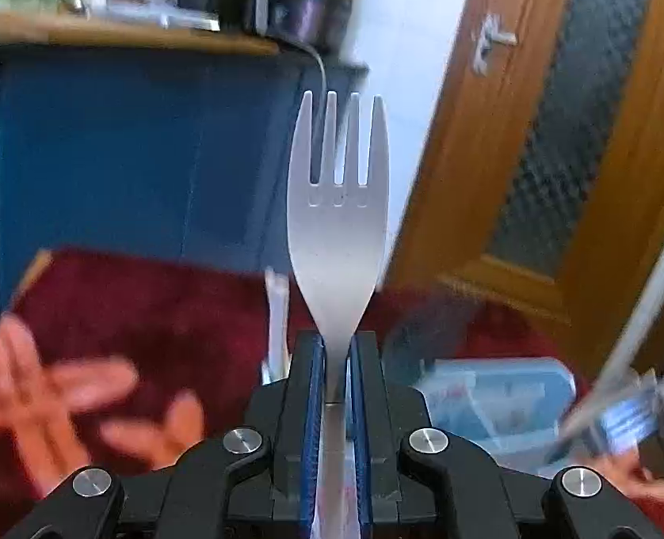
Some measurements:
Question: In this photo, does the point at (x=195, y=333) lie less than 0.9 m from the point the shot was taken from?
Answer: yes

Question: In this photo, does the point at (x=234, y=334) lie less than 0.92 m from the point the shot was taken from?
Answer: yes

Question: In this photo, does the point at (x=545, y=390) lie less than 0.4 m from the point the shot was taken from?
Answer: yes

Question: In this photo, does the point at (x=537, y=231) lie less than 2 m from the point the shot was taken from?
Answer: yes

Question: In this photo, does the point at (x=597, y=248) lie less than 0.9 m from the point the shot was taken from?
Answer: no

